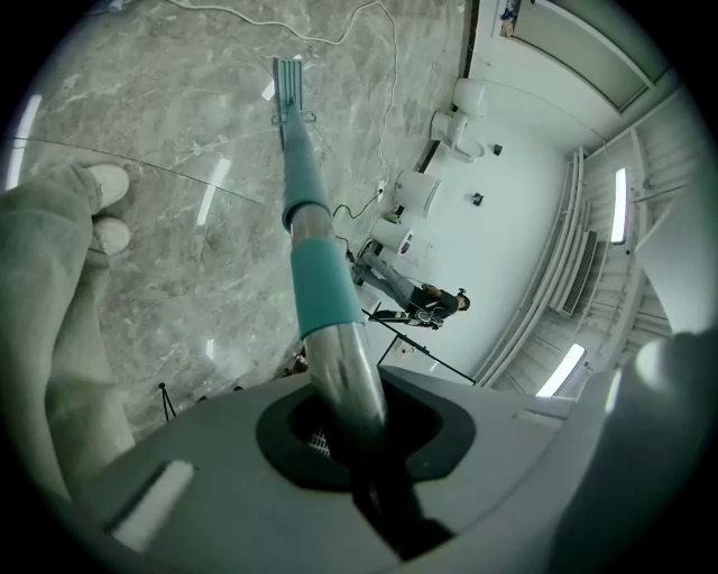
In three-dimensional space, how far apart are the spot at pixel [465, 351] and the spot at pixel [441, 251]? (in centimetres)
Roughly 170.1 centimetres.
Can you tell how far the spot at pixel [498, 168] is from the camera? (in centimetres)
The depth is 196.3 centimetres.
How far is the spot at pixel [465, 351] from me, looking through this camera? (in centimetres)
I'd estimate 245.4 centimetres.
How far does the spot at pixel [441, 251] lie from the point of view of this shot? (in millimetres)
The spot at pixel [441, 251] sits about 2445 millimetres away.
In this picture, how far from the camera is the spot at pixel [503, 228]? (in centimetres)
209.4 centimetres from the camera.
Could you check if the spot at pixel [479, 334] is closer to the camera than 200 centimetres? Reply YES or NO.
NO.
